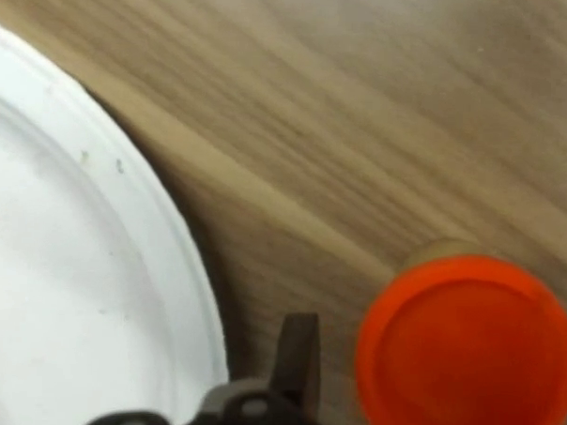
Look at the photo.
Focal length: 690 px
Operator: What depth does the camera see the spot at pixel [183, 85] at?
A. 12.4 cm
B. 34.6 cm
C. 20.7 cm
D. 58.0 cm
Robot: C. 20.7 cm
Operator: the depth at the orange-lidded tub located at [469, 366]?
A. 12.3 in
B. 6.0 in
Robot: B. 6.0 in
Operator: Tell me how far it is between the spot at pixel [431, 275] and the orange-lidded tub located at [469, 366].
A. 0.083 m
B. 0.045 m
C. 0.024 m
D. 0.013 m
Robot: C. 0.024 m
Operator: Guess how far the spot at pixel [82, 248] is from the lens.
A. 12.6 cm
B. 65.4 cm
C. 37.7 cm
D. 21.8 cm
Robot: D. 21.8 cm
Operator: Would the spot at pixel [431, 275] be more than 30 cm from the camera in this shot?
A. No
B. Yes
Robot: A. No
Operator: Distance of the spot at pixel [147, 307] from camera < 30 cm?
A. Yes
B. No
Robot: A. Yes
